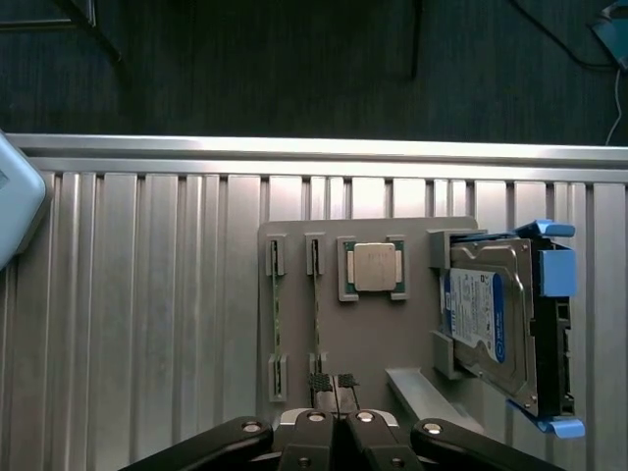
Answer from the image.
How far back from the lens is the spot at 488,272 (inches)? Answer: 10 inches
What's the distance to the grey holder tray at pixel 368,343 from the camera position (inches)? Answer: 14 inches
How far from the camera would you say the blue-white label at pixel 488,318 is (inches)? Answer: 10 inches
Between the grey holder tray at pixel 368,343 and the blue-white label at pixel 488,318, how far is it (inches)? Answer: 5 inches
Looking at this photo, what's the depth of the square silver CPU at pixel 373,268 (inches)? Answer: 14 inches
